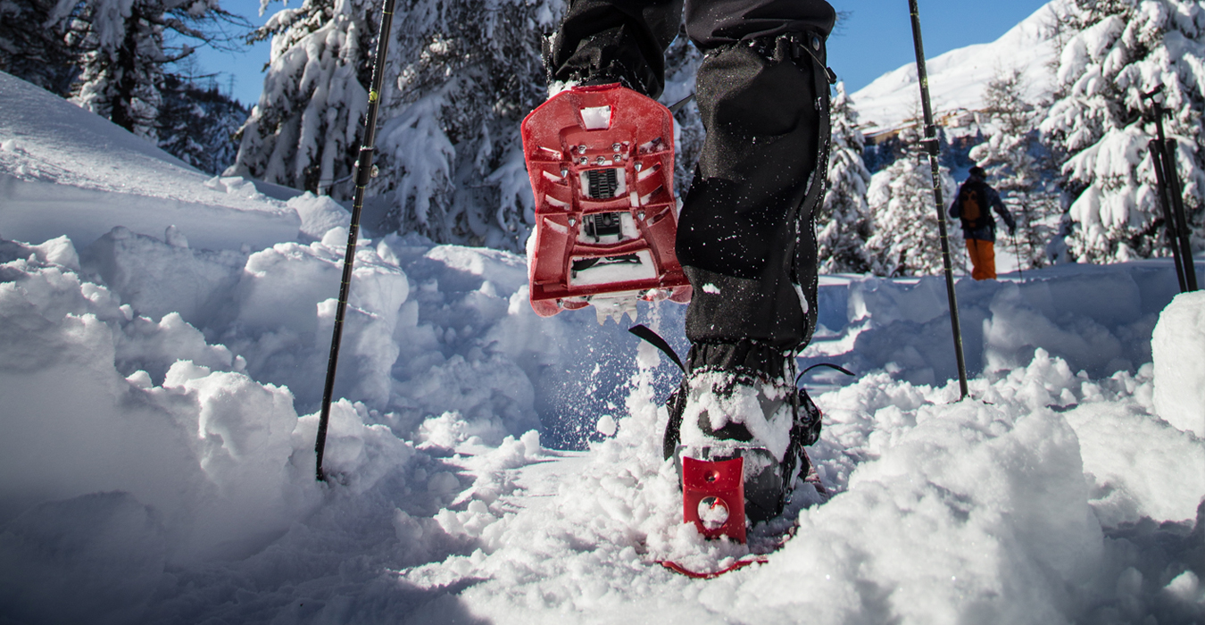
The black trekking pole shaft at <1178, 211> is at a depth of 3.71 meters.
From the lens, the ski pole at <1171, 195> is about 3.83 meters away.
